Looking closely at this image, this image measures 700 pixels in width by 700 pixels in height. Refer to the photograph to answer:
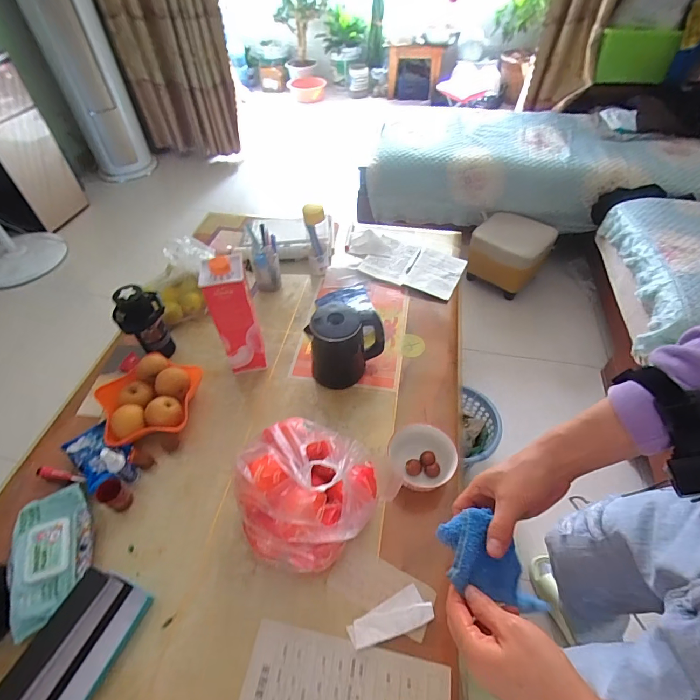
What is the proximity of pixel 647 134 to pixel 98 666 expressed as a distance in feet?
9.02

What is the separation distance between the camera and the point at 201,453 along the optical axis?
2.749 ft

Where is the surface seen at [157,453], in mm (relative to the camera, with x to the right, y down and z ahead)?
(-411, 220, 834)

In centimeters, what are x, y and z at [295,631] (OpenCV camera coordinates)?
(-8.7, 44.8, 63.2)

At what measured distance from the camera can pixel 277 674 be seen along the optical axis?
60.1 cm

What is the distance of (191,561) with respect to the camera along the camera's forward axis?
0.69 metres

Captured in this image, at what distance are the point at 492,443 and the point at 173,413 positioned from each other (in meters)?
0.84

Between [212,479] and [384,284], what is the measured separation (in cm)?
71.0

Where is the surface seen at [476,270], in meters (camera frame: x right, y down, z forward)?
(0.587, -0.373, 1.827)

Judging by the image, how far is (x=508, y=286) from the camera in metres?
1.84

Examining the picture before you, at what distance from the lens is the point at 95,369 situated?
39.53 inches

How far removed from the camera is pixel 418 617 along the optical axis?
24.89 inches

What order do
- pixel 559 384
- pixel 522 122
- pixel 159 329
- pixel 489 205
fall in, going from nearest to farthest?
pixel 159 329
pixel 559 384
pixel 489 205
pixel 522 122

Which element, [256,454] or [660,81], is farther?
[660,81]

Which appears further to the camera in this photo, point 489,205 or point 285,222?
point 489,205

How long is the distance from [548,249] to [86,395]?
6.256 ft

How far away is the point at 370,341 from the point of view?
1.04 metres

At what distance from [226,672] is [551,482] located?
558 mm

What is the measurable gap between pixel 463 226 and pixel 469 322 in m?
0.61

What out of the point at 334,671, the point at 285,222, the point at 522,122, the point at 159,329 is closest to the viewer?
the point at 334,671

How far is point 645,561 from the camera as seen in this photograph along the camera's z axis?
51.9 cm

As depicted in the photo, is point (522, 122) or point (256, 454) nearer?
point (256, 454)

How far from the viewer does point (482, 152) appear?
186.9 cm
